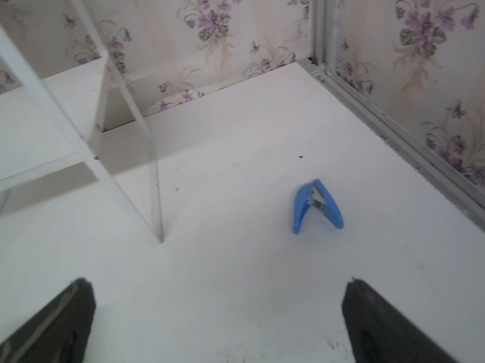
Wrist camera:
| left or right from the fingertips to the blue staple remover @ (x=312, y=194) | right |
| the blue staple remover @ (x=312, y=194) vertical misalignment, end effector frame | down 0.098 m |
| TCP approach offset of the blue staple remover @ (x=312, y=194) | 0.190 m |
